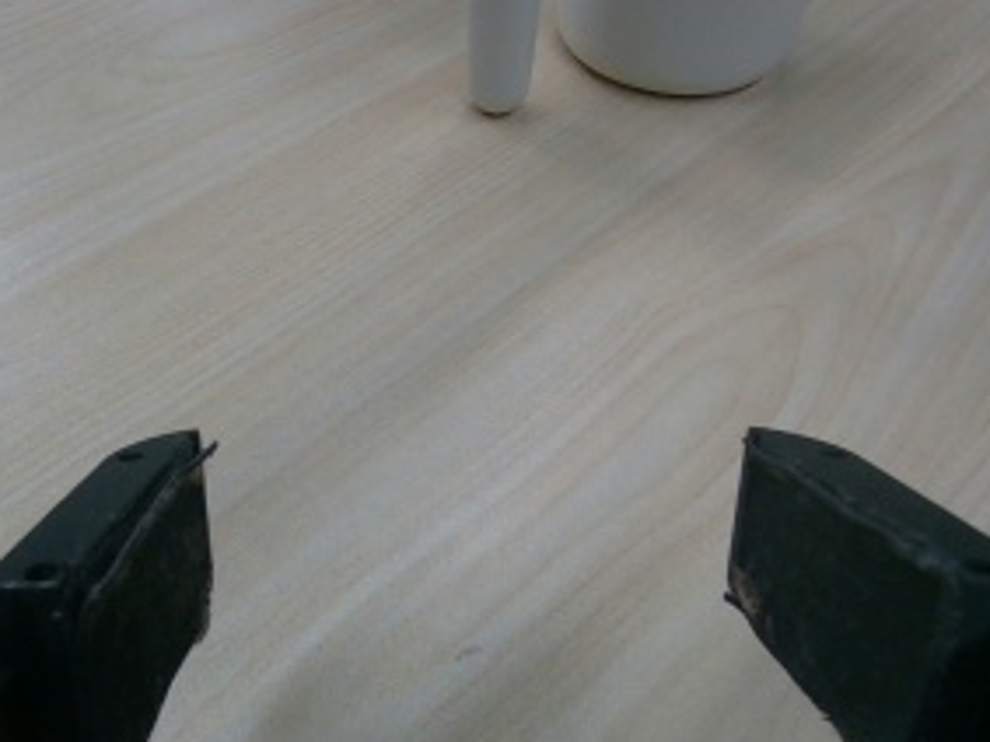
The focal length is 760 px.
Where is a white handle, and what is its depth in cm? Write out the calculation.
Position in the image: (491, 64)
Edges: (470, 57), (529, 57)
Apparent size = 529 - 470 = 59 px
Physical size: about 1.6 cm
Depth = focal length * physical size / apparent size = 760 * 1.6 / 59 = 20.6 cm
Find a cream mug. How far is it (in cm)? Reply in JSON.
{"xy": [687, 47], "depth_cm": 20.7}
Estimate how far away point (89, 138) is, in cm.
21.2
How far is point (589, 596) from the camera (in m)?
0.135
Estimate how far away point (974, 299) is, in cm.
17.5
